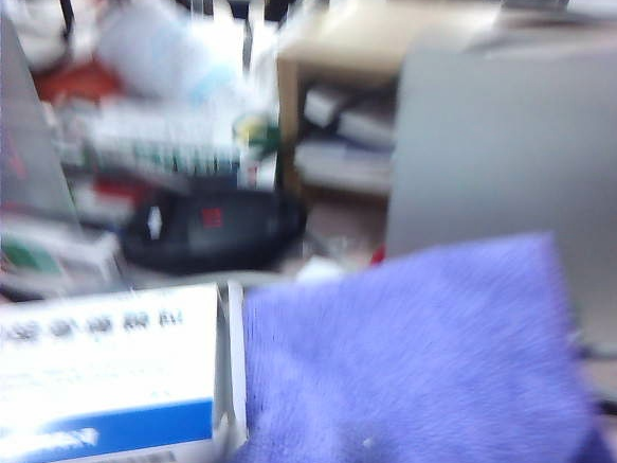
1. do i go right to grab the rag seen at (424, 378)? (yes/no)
Yes.
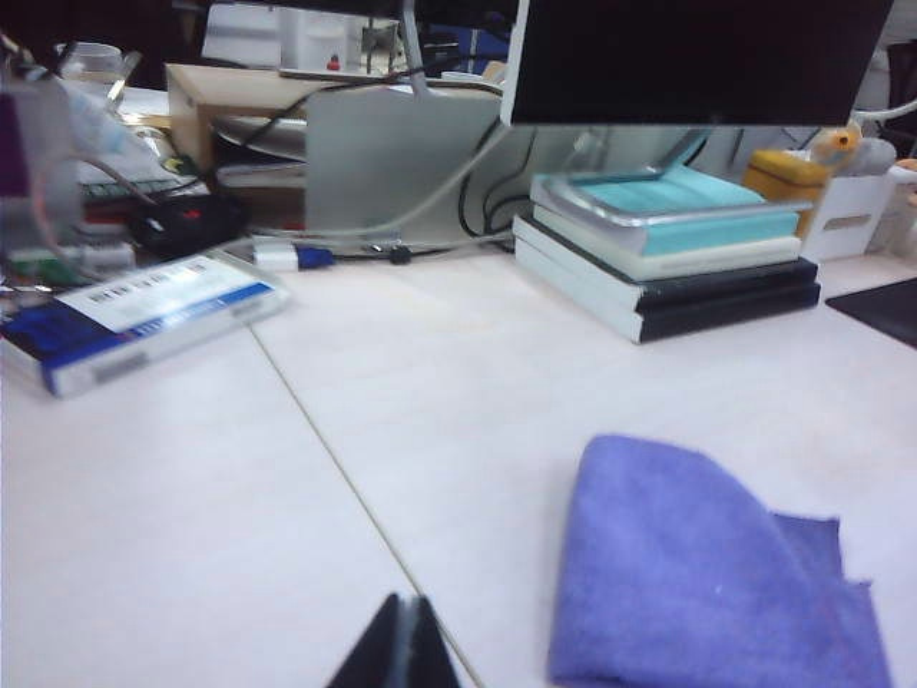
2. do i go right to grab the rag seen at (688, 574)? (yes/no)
Yes.
